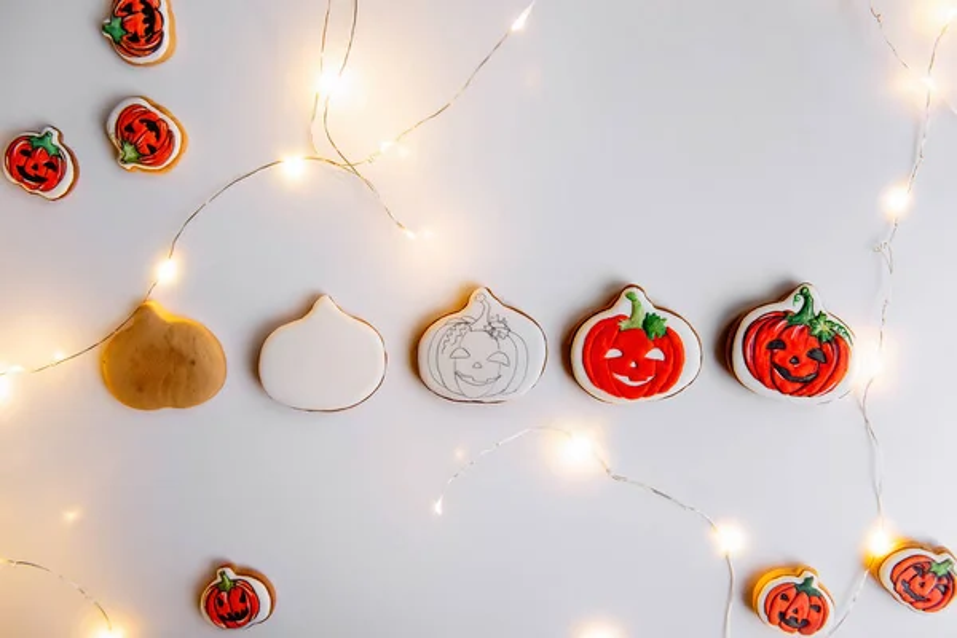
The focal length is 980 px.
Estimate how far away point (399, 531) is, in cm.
59.3
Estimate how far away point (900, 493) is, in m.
0.574
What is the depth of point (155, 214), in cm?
57.3
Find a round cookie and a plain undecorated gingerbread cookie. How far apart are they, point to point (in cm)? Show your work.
Round cookie: at (322, 361), depth: about 56.6 cm
Plain undecorated gingerbread cookie: at (163, 361), depth: about 56.9 cm
Gap across the image: about 9.4 cm
Depth gap = 56.9 - 56.6 = 0.3 cm
Total distance = sqrt(gap across the image^2 + depth gap^2) = sqrt(9.4^2 + 0.3^2) = 9.4 cm
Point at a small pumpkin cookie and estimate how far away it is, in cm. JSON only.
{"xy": [635, 351], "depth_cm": 55.1}
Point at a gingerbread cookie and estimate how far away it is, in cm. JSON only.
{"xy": [482, 353], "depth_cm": 55.7}
